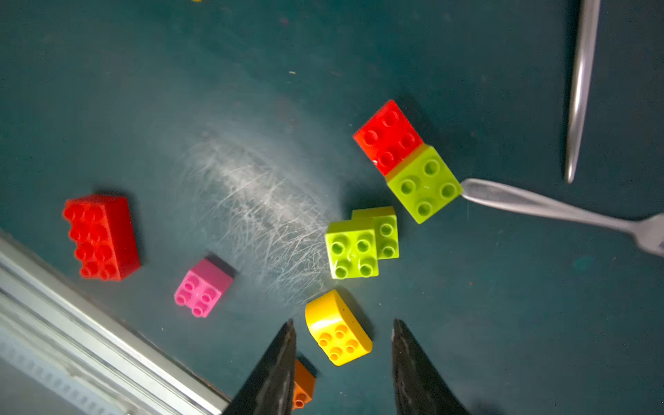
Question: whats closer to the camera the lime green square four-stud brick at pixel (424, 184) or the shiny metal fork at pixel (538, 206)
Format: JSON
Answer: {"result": "lime green square four-stud brick"}

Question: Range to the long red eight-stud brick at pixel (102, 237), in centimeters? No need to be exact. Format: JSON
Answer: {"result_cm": 18}

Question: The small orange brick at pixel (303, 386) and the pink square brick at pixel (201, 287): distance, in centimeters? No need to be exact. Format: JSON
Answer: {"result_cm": 13}

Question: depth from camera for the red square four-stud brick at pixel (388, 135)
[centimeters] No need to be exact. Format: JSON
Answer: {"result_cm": 14}

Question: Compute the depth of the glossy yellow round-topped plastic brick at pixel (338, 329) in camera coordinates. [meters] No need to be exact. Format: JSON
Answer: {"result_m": 0.19}

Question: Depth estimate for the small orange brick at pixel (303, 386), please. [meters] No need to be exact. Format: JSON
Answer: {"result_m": 0.21}

